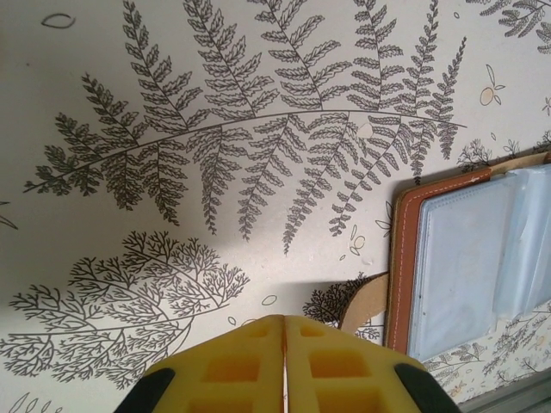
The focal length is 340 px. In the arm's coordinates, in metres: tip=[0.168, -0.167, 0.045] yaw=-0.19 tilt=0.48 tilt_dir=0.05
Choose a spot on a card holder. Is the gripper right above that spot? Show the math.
Card holder: pixel (483, 270)
Going straight down, the gripper lands at: (241, 272)
Error right in the picture ≈ 0.126 m
Error up in the picture ≈ -0.028 m
Picture right, in the arm's axes = (cos(yaw), sin(yaw)) = (cos(-0.19), sin(-0.19)) = (0.982, -0.189)
Picture up, in the arm's axes = (-sin(yaw), cos(yaw)) = (0.189, 0.982)
Move = error right * picture right + error up * picture up = 0.126 * (0.982, -0.189) + (-0.028) * (0.189, 0.982) = (0.118, -0.051) m
Goal = tip + move = (0.168, -0.167) + (0.118, -0.051) = (0.286, -0.218) m
Distance to move = sqrt(0.118^2 + (-0.051)^2) = 0.129 m
Lined up (within 0.02 m)? 0.129 >= 0.02, so no
